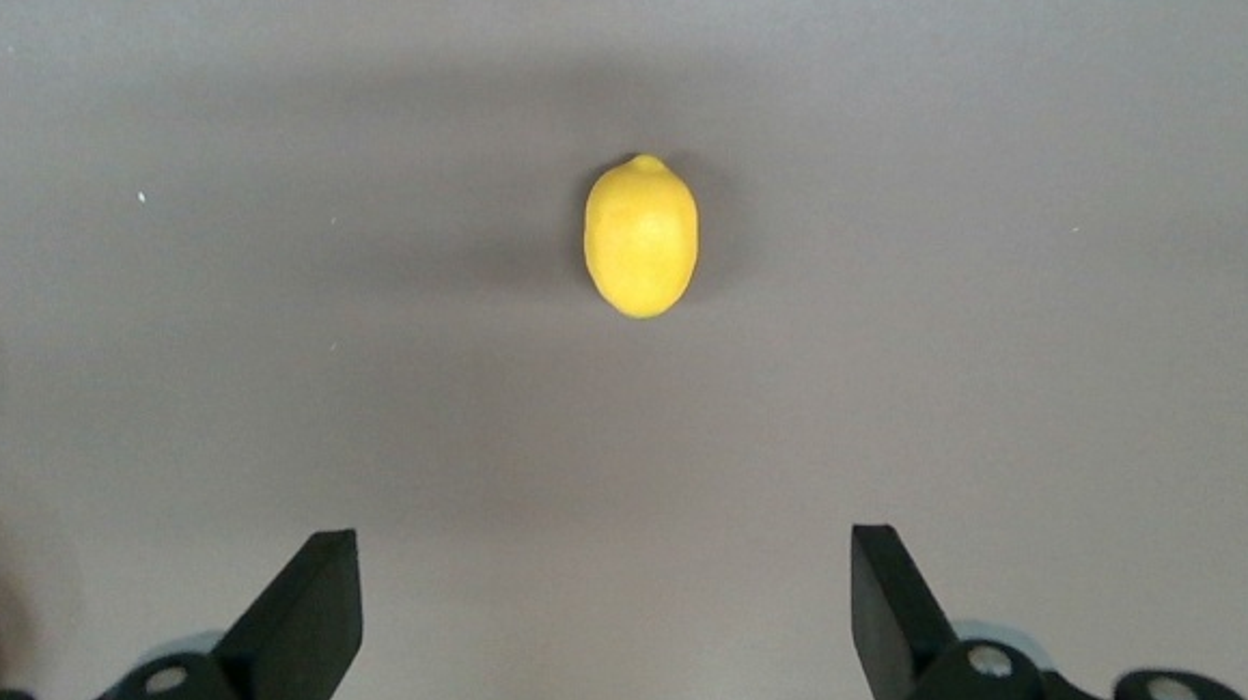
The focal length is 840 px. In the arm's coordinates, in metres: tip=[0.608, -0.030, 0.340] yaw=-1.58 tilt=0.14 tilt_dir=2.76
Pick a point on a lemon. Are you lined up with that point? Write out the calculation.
Lemon: pixel (643, 212)
Going straight down, the gripper lands at: (662, 220)
Gap right in the image ~ -0.010 m
Gap up in the image ~ 0.005 m
Image right, in the arm's axes = (cos(yaw), sin(yaw)) = (cos(-1.58), sin(-1.58)) = (-0.009, -1.000)
Image up, in the arm's axes = (-sin(yaw), cos(yaw)) = (1.000, -0.009)
Move = gap right * image right + gap up * image up = -0.010 * (-0.009, -1.000) + 0.005 * (1.000, -0.009) = (0.005, 0.010) m
Goal = tip + move = (0.608, -0.030) + (0.005, 0.010) = (0.613, -0.020) m
Length of the move = sqrt(0.005**2 + 0.010**2) = 0.011 m
Lined up (within 0.02 m)? 0.011 < 0.02, so yes
